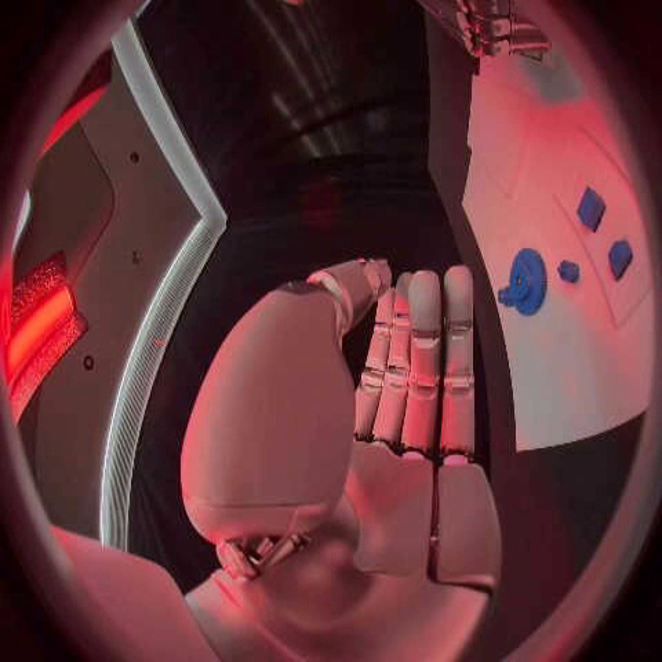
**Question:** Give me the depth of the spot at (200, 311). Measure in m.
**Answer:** 1.049 meters

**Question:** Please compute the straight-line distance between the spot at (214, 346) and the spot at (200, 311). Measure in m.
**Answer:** 0.313 meters

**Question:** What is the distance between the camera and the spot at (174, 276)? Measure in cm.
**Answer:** 102.7 centimeters

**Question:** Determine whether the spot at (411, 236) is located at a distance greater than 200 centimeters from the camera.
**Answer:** No

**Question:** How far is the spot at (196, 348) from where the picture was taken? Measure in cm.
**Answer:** 94.9 centimeters

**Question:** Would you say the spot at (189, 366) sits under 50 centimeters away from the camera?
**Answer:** No

